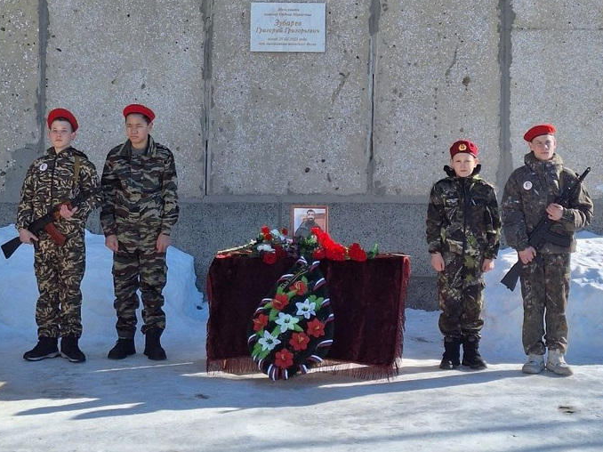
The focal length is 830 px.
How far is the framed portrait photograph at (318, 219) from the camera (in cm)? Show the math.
Opposite edges: (291, 220), (328, 220)
True size: about 26.4 cm
Size in pixels = 328 - 291 = 37 px
Depth = focal length * true size / size in pixels = 830 * 26.4 / 37 = 592.2 cm
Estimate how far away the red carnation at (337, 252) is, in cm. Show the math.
Opposite edges: (325, 252), (346, 252)
True size: about 14.4 cm
Size in pixels = 346 - 325 = 21 px
Depth = focal length * true size / size in pixels = 830 * 14.4 / 21 = 569.1 cm
